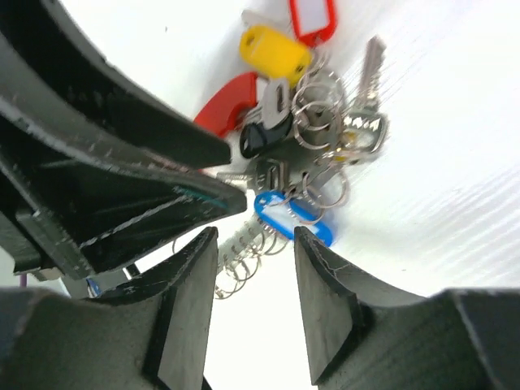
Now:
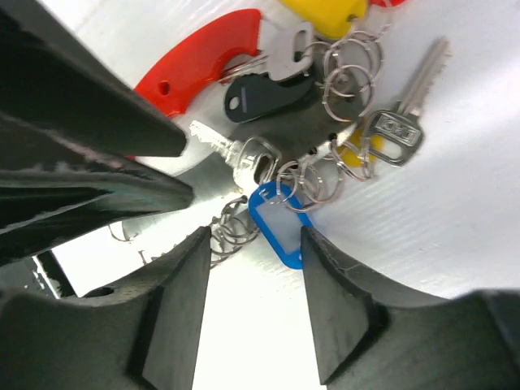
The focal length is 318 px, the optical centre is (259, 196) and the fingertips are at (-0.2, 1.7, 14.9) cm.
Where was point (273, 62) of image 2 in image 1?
[265, 113]
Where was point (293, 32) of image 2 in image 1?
[275, 88]
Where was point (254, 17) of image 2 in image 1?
[249, 78]
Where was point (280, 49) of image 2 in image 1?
[268, 103]
